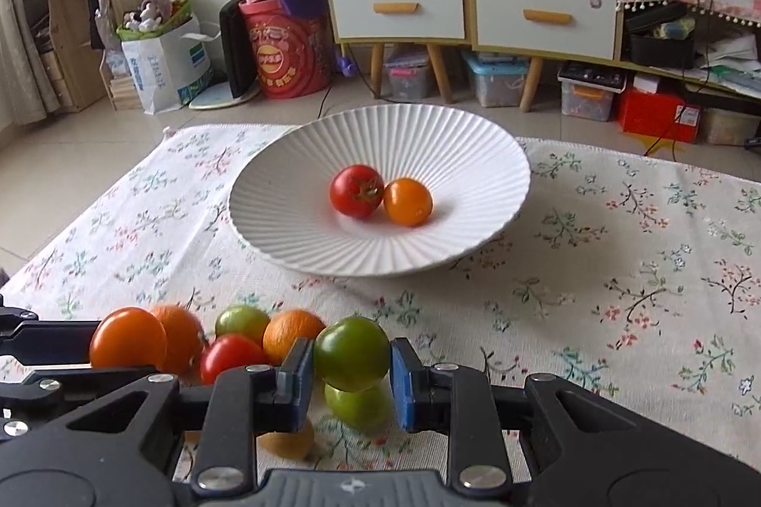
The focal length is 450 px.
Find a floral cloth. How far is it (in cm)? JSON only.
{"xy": [671, 288], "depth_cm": 23.1}
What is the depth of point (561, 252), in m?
0.27
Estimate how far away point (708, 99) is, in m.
0.81
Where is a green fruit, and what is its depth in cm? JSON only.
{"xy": [353, 350], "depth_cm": 13.5}
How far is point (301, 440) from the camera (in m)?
0.18
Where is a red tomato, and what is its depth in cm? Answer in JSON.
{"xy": [356, 191], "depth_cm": 29.8}
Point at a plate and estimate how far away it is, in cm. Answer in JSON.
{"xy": [475, 169], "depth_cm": 30.5}
